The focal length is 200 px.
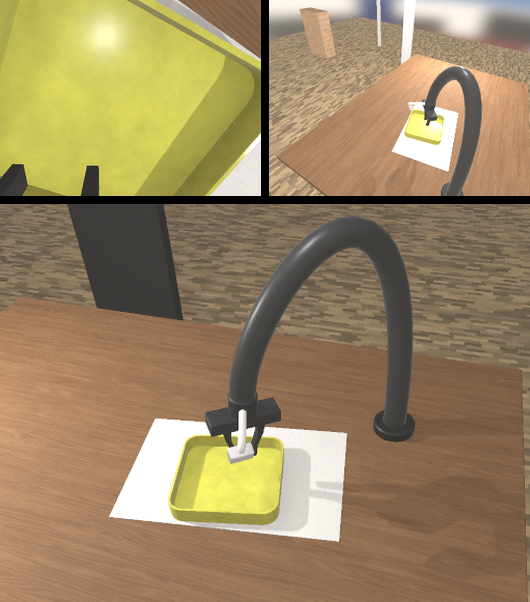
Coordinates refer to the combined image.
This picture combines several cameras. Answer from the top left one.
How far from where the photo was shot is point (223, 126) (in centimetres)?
19.9

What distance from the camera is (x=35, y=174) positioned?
19.5 centimetres

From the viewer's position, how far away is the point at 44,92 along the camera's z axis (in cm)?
16.5

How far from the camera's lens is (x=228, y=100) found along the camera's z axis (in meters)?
0.19

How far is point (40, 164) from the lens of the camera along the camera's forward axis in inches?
7.54

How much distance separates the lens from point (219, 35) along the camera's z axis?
0.554 feet

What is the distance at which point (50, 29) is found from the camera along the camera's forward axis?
148mm

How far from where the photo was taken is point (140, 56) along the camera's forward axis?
0.16m

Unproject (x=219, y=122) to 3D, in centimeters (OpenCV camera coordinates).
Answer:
(8.3, 2.4, 19.7)

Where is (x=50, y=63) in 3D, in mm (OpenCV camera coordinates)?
(-64, -27, 157)

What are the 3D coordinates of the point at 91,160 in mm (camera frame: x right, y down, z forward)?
(-40, 63, 196)

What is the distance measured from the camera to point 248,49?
178mm
